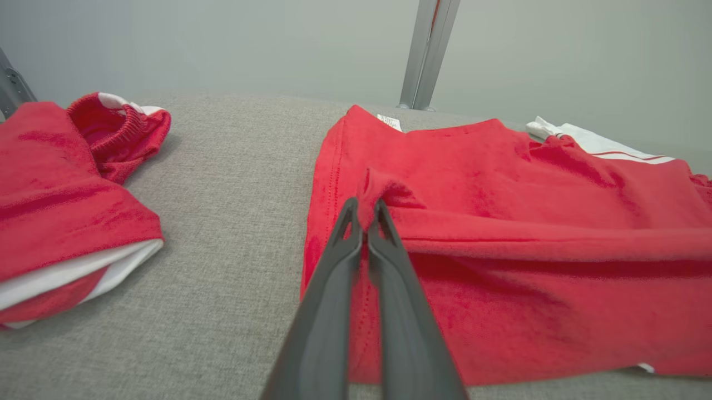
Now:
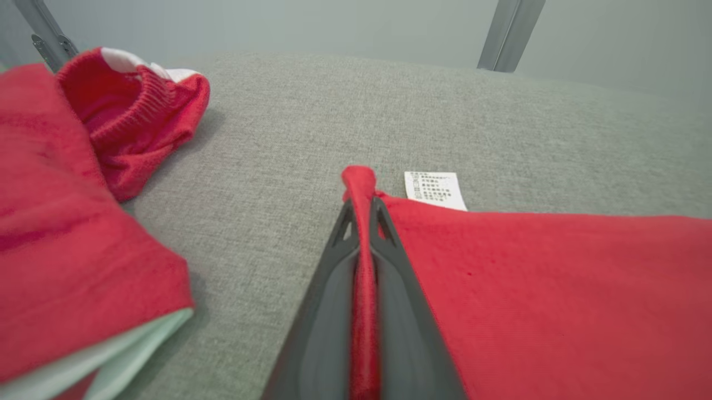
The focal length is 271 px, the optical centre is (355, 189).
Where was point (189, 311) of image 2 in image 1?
[161, 243]
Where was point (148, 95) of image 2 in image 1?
[130, 123]
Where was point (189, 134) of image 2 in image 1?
[155, 150]
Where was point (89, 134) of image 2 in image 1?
[90, 147]
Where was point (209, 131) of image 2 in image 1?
[169, 149]
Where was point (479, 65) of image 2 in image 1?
[400, 102]
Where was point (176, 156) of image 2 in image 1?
[145, 165]
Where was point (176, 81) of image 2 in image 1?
[147, 114]
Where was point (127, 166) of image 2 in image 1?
[113, 170]
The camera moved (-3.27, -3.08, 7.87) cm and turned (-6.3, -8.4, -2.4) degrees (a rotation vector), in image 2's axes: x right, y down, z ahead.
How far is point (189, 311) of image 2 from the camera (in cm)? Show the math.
Same point in image 1: (161, 243)
Lens distortion: small
Corrected for the turn = (161, 243) rotated by (6.3, 8.4, 2.4) degrees = (217, 203)
Parallax in y = 203 - 311 = -108 px
Pixels from centre = 203 - 189 = 14 px
Depth = (focal length × move down - pixels from centre × move ahead) / parallax = (271 × (-3.08) - 14 × 7.87) / (-108) = (-834.68 - 110.18) / (-108) = -944.86 / (-108) = 8.7 cm
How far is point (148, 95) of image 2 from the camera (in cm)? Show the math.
Same point in image 1: (130, 123)
Lens distortion: too large to triangulate
Estimated depth ≈ 12.3 cm
